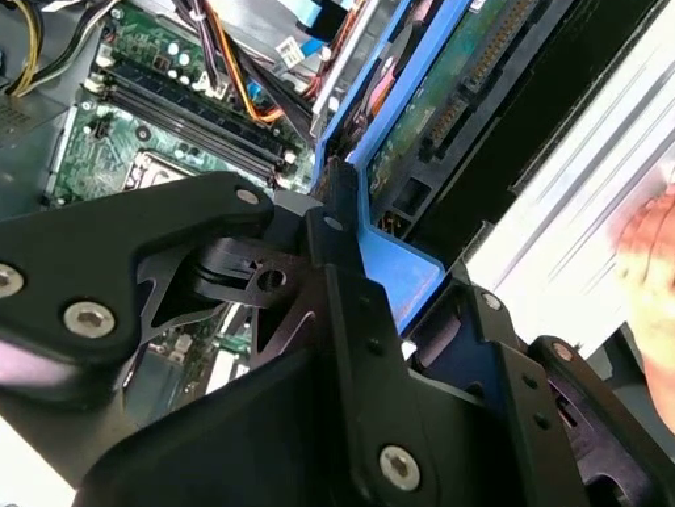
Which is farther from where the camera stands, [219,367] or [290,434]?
[219,367]

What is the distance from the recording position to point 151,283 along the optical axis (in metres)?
0.092

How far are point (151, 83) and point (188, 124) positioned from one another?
37mm

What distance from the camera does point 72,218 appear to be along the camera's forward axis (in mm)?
80

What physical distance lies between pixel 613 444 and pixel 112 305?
0.091 meters

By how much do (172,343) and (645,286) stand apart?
412 mm

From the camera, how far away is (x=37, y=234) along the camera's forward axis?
0.074 meters

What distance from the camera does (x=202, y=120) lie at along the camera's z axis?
38.0cm

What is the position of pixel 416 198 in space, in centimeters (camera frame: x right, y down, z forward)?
(2.1, -1.4, 13.4)

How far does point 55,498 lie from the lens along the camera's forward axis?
6.1 centimetres

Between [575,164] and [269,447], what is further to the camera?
[575,164]

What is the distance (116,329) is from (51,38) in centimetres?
38.8

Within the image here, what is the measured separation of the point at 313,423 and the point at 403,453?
0.013 m

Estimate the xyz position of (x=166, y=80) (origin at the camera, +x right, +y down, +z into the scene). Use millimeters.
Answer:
(-123, -124, 373)

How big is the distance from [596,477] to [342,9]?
16.8 cm

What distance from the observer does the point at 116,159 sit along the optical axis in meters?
0.409

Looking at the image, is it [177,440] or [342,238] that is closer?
[177,440]

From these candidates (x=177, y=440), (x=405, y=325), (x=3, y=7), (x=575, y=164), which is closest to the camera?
(x=177, y=440)

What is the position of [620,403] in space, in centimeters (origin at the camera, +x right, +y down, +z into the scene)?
(5.9, 3.1, 10.7)

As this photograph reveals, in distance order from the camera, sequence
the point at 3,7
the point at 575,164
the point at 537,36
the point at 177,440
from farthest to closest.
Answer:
the point at 575,164, the point at 3,7, the point at 537,36, the point at 177,440

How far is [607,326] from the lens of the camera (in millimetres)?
505

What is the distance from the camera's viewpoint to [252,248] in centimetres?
10.8

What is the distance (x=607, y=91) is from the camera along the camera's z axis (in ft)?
1.294
